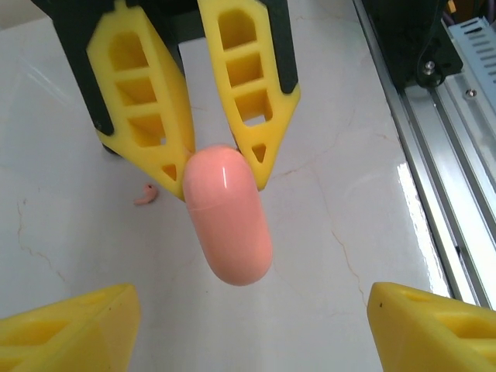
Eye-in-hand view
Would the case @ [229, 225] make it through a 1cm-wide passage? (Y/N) N
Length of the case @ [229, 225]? From one end to the other, the case @ [229, 225] is roughly 4.6cm.
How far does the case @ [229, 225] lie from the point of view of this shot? From where the picture was taken, the case @ [229, 225] is about 8.8cm away.
